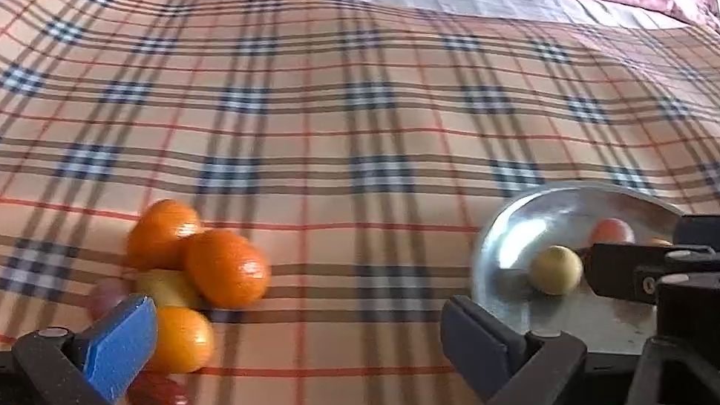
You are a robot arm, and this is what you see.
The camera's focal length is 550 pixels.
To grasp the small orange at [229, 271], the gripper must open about 4.3 centimeters.
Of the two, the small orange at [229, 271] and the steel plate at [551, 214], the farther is the steel plate.
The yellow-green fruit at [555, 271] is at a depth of 27.7 centimeters.
